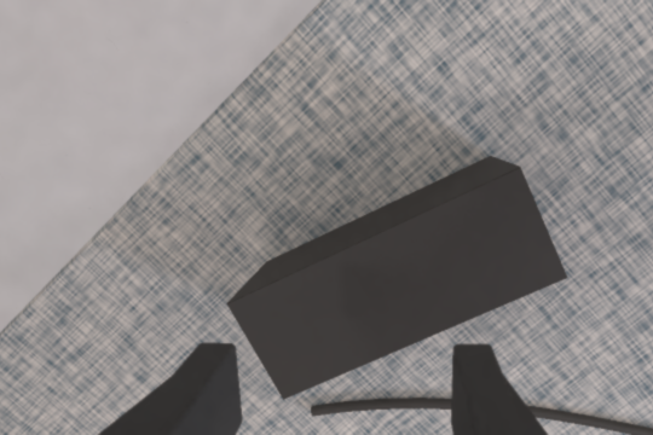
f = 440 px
(1) How far does the arm still need to advance before the fingertips are even with the block at x=398, y=276 in centimetres?
Solution: 6.1
(2) How far does the TCP still need to travel forward to reach the level of pixel x=305, y=201 in centimetres?
Solution: 10.8
(3) Which direction and how far sideways to align the fingertips with the block at x=398, y=276 in centimetres?
Solution: 1.0 to the right
